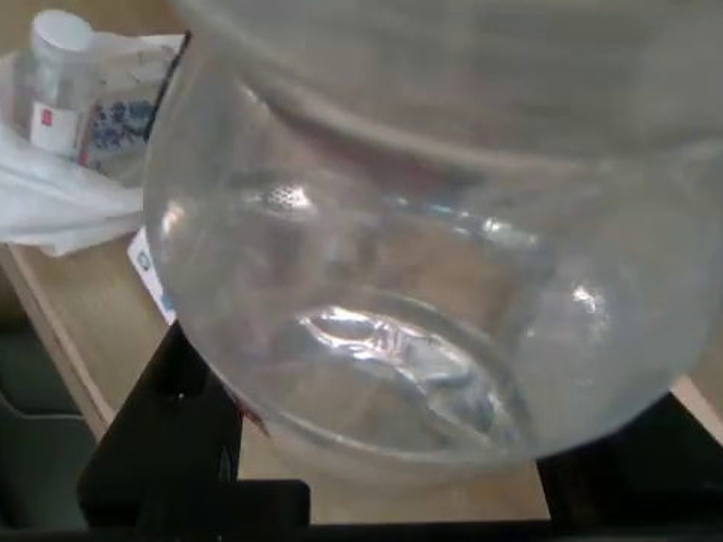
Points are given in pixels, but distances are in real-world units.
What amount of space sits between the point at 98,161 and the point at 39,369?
707 millimetres

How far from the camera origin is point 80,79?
33.4 cm

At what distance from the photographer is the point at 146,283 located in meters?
0.458

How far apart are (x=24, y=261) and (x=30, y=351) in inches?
28.24

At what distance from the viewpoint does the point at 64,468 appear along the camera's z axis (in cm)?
92.8

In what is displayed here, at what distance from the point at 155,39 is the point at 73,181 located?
26.3 centimetres

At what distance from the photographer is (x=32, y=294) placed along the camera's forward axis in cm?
41.6

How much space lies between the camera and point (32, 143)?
1.188 ft

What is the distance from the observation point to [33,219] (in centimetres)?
39.7

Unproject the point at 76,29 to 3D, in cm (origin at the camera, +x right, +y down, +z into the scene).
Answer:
(-19.4, -16.5, 32.0)

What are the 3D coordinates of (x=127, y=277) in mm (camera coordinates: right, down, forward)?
(-226, 7, 460)

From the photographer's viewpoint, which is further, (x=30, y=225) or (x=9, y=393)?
(x=9, y=393)

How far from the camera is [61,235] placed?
0.412 m

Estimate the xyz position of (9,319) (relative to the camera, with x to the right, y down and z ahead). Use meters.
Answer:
(-0.747, 0.104, 0.992)

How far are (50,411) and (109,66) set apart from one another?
2.505 feet

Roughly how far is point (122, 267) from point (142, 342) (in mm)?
78

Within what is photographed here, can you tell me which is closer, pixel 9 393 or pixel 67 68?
pixel 67 68

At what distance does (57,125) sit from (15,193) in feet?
0.243

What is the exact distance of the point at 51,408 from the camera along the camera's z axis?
962 mm

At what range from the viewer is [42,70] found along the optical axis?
12.69 inches
